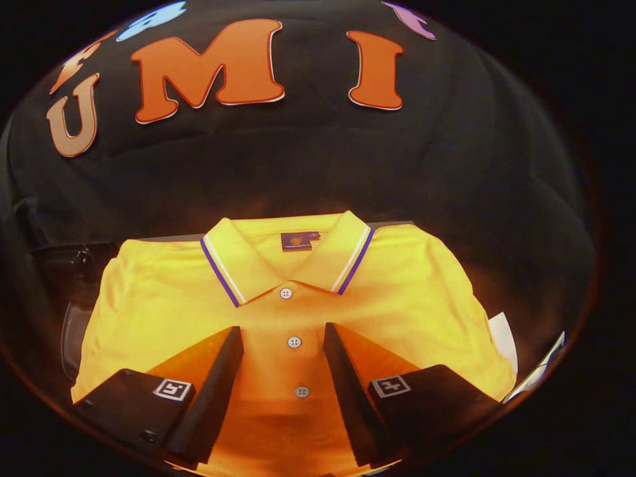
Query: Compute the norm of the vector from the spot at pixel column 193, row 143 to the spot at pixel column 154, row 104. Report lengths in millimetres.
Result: ~185mm
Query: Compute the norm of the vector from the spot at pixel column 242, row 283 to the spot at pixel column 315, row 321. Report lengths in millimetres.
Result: ~76mm
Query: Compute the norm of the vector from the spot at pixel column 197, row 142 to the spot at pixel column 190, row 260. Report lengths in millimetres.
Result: ~434mm
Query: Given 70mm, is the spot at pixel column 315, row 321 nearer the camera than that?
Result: nope
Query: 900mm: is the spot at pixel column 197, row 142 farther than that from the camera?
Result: nope
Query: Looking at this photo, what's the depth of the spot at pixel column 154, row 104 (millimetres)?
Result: ~324mm
